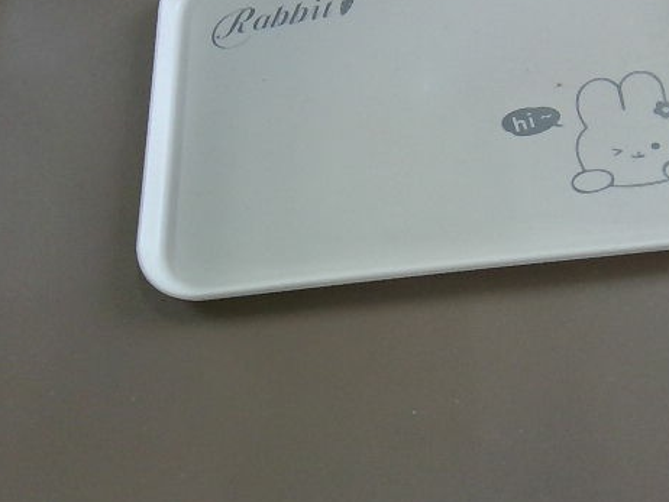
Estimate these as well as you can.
[request] What's the camera depth reading for point [42, 60]? Round it. Don't use digits.
[reply] Forty-three centimetres
[request] depth check: point [52, 252] vs point [345, 401], which is farther
[reply] Point [52, 252]
[request] I'd like to know which is nearer the camera: point [26, 109] or point [317, 433].
[reply] Point [317, 433]
[request] What is the distance between the camera and point [603, 168]? Round it. Don't use digits.
[reply] Thirty-one centimetres
[request] Is point [262, 84] in excess of 50 centimetres from the lens? (Y/N)
[reply] N
[request] Estimate the true distance between point [52, 252] and point [26, 109]. Round it. Don't use digits.
[reply] Ten centimetres
